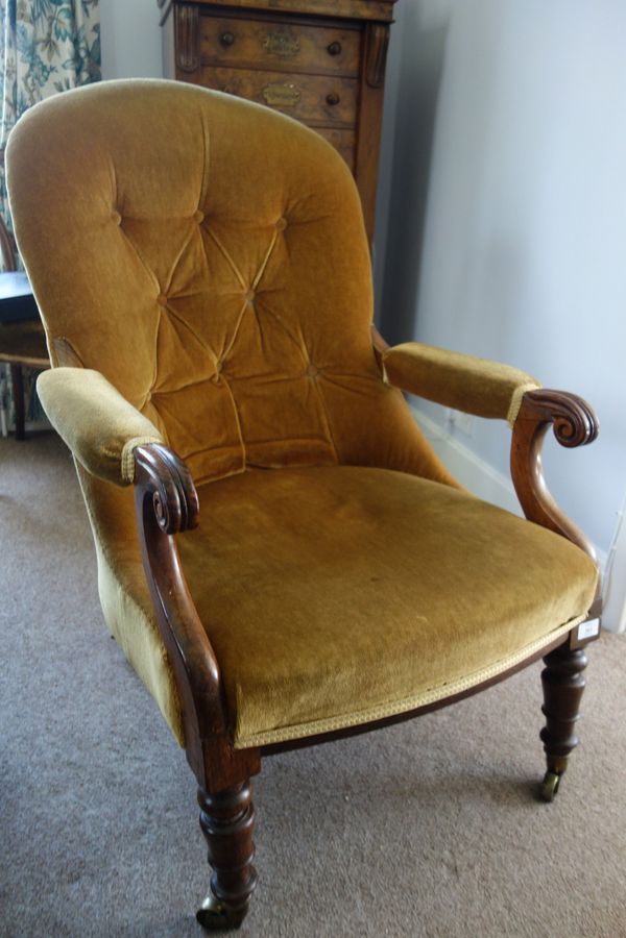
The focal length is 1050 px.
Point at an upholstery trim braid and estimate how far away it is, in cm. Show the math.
Position in the image: (404, 702)
Edges: (235, 746), (585, 615)
Size in the image = √((585 - 235)² + (746 - 615)²) = 374 px
Actual size ≈ 43.7 cm
Distance from the camera = focal length · actual size / size in the image = 1050 · 43.7 / 374 = 122.7 cm
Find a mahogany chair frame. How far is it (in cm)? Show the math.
Position in the image: (205, 671)
Edges: (188, 734), (597, 429)
Size in the image = √((597 - 188)² + (734 - 429)²) = 510 px
Actual size ≈ 58.2 cm
Distance from the camera = focal length · actual size / size in the image = 1050 · 58.2 / 510 = 119.8 cm
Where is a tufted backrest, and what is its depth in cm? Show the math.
Position in the image: (208, 275)
Edges: (54, 100), (411, 469)
Size in the image = √((411 - 54)² + (469 - 100)²) = 513 px
Actual size ≈ 80.4 cm
Distance from the camera = focal length · actual size / size in the image = 1050 · 80.4 / 513 = 164.6 cm
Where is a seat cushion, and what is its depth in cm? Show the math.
Position in the image: (366, 594)
Edges: (197, 603), (595, 585)
Size in the image = √((595 - 197)² + (603 - 585)²) = 398 px
Actual size ≈ 48.7 cm
Distance from the camera = focal length · actual size / size in the image = 1050 · 48.7 / 398 = 128.5 cm
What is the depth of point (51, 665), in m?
1.790
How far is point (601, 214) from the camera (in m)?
1.897
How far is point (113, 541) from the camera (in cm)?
140.1
